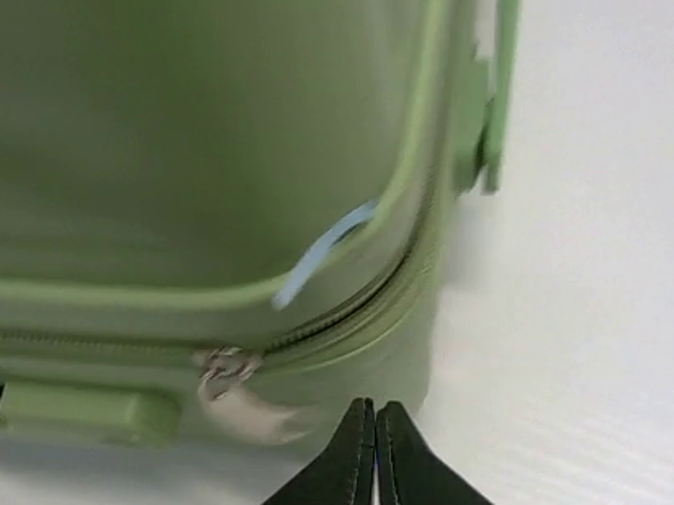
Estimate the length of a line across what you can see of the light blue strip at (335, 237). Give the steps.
True size ≈ 3.0 cm
Edges: (272, 304), (371, 201)
Apparent size = √((371 - 272)² + (304 - 201)²) = 143 px
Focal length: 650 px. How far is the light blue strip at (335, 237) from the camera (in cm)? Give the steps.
Distance = focal length × true size / apparent size = 650 × 3.0 / 143 = 13.6 cm
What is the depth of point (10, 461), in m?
0.259
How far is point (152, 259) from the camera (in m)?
0.136
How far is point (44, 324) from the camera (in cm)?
15.6
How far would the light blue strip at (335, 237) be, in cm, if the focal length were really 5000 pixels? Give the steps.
Distance = focal length × true size / apparent size = 5000 × 3.0 / 143 = 104.9 cm
